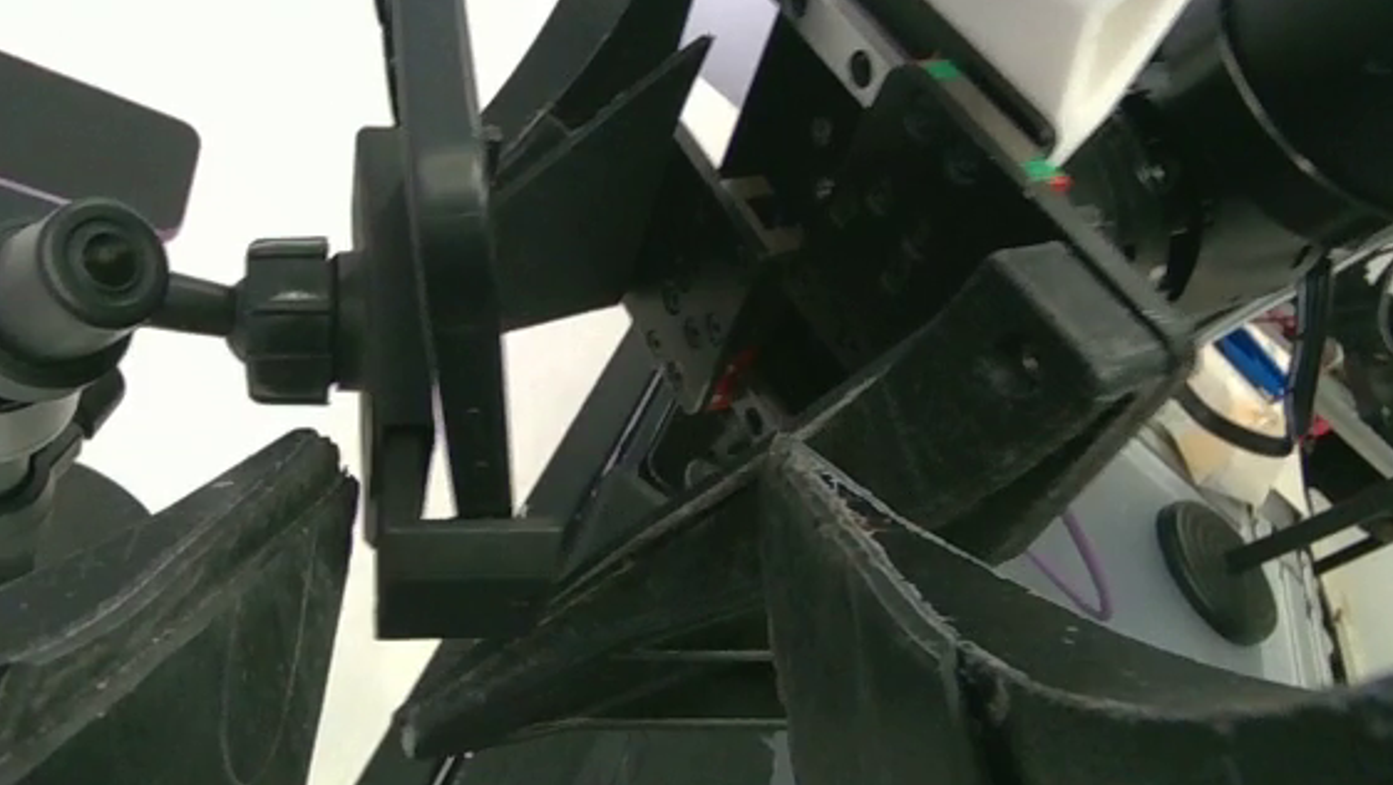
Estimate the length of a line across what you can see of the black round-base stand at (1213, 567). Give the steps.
Real size ~ 11.5 cm
Edges: (1172, 506), (1262, 640)
Size in pixels = sqrt((1262 - 1172)**2 + (640 - 506)**2) = 161 px
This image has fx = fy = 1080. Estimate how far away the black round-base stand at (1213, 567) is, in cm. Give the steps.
Depth = focal length * real size / size in pixels = 1080 * 11.5 / 161 = 77.1 cm
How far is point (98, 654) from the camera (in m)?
0.076
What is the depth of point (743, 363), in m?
0.197
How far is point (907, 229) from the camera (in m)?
0.161
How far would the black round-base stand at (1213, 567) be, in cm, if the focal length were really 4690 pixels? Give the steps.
Depth = focal length * real size / size in pixels = 4690 * 11.5 / 161 = 335.0 cm
